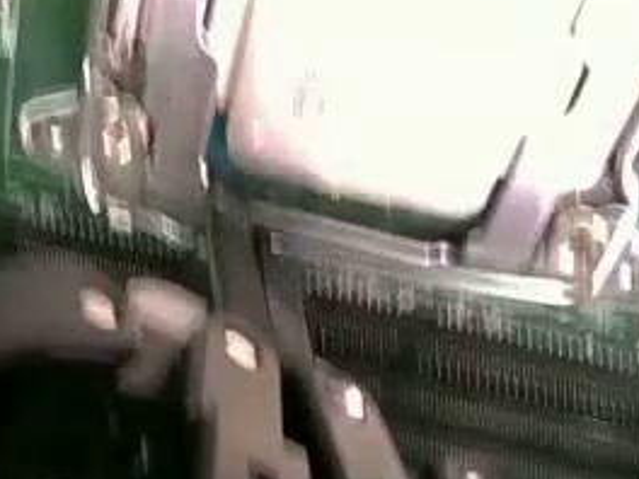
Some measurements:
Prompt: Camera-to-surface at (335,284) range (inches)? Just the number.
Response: 6.3

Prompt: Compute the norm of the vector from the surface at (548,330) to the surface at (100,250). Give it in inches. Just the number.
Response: 2.9

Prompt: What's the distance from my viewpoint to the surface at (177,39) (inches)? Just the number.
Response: 5.3

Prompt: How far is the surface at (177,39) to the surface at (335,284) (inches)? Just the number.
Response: 1.9

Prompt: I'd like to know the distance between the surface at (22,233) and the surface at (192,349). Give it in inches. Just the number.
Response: 2.4

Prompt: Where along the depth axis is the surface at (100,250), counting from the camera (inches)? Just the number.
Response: 6.3

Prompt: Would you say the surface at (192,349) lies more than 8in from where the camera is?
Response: no

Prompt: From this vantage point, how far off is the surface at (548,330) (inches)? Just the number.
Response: 6.4

